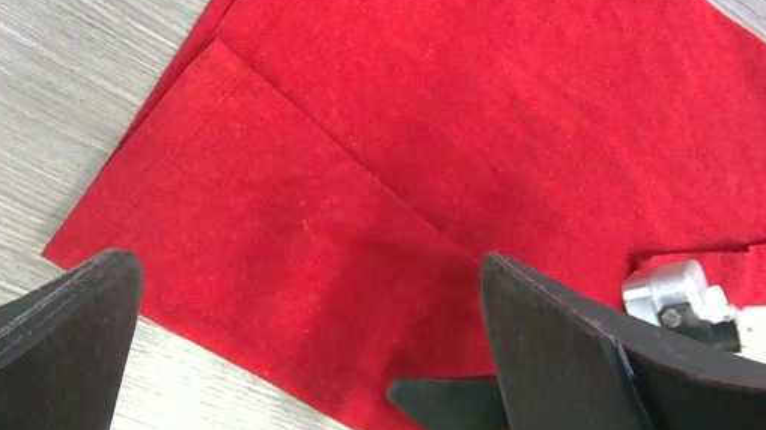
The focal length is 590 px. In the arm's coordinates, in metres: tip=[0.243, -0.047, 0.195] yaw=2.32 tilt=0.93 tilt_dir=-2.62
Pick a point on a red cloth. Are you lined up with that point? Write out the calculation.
Red cloth: at (438, 68)
Going straight down, the gripper lands at: (217, 239)
Gap right in the image ≈ 0.131 m
Gap up in the image ≈ 0.101 m
Image right, in the arm's axes = (cos(yaw), sin(yaw)) = (cos(2.32), sin(2.32)) = (-0.681, 0.732)
Image up, in the arm's axes = (-sin(yaw), cos(yaw)) = (-0.732, -0.681)
Move = gap right * image right + gap up * image up = 0.131 * (-0.681, 0.732) + 0.101 * (-0.732, -0.681) = (-0.163, 0.027) m
Goal = tip + move = (0.243, -0.047) + (-0.163, 0.027) = (0.080, -0.020) m
Length of the move = sqrt((-0.163)^2 + 0.027^2) = 0.165 m
Lined up (within 0.02 m)? 0.165 >= 0.02, so no
